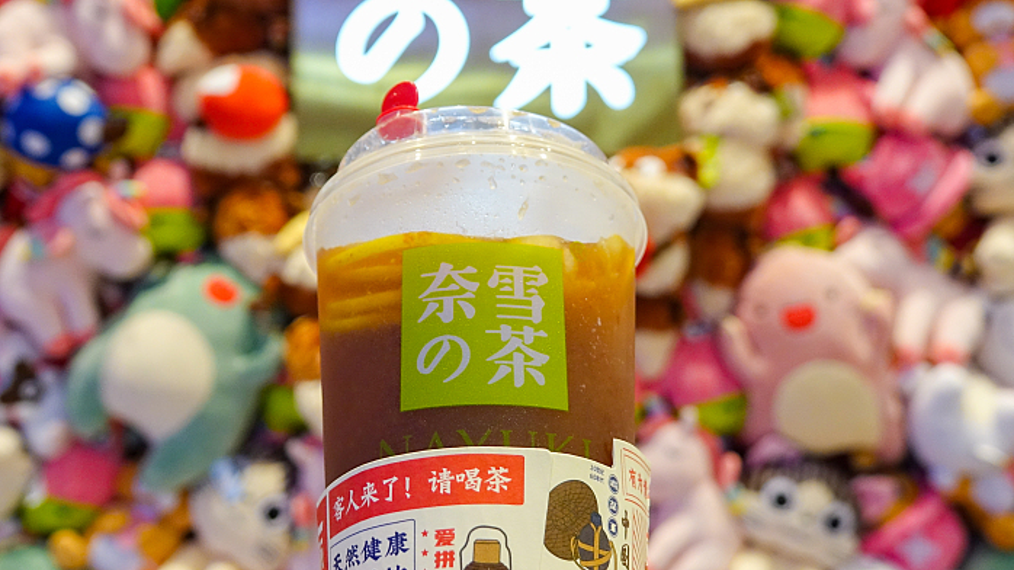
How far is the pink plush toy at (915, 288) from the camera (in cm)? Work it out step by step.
Edges: (835, 251), (975, 348)
Real size ~ 20.5 cm
Apparent size = sqrt((975 - 835)**2 + (348 - 251)**2) = 170 px
Focal length ~ 1200 px
Distance = focal length * real size / apparent size = 1200 * 20.5 / 170 = 144.7 cm
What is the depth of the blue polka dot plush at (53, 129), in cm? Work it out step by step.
Edges: (0, 124), (106, 123)
Real size ~ 12.4 cm
Apparent size = sqrt((106 - 0)**2 + (124 - 123)**2) = 106 px
Distance = focal length * real size / apparent size = 1200 * 12.4 / 106 = 140.4 cm
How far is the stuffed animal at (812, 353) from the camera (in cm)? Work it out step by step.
Edges: (812, 248), (812, 453)
Real size ~ 23.1 cm
Apparent size = 453 - 248 = 205 px
Distance = focal length * real size / apparent size = 1200 * 23.1 / 205 = 135.2 cm
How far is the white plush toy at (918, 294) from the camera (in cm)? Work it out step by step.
Edges: (835, 251), (976, 347)
Real size ~ 20.6 cm
Apparent size = sqrt((976 - 835)**2 + (347 - 251)**2) = 171 px
Distance = focal length * real size / apparent size = 1200 * 20.6 / 171 = 144.6 cm
